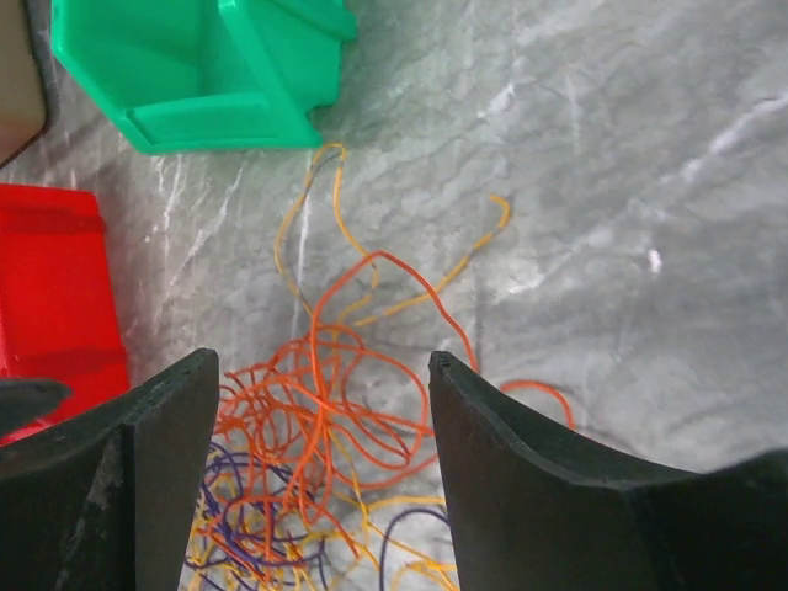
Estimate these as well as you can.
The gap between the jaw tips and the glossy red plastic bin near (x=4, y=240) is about 248mm.
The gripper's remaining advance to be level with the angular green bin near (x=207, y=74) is 204mm.
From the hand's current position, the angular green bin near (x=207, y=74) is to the left.
